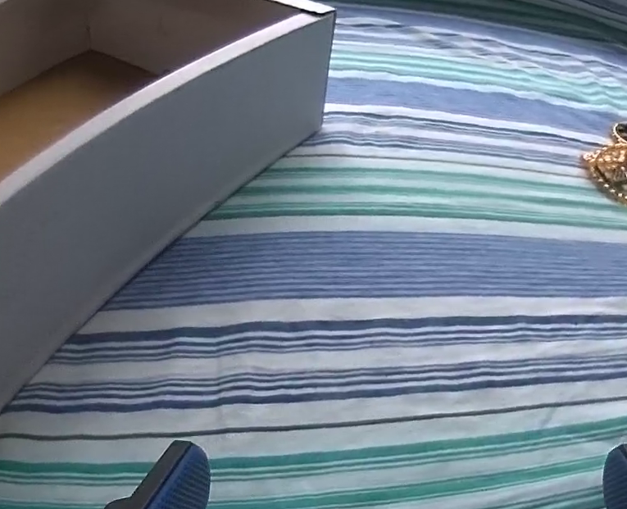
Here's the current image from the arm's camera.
### For this image, determine the depth of the spot at pixel (508, 194). Answer in a sentence.
Its depth is about 35.5 centimetres.

### What depth does the camera see the spot at pixel (381, 380) at? Tell me briefly.
Roughly 24.8 centimetres from the viewpoint.

### ok so the spot at pixel (11, 243) and the spot at pixel (32, 93), which one is further away from the camera in this shot
Tell me briefly.
Looks like the spot at pixel (32, 93).

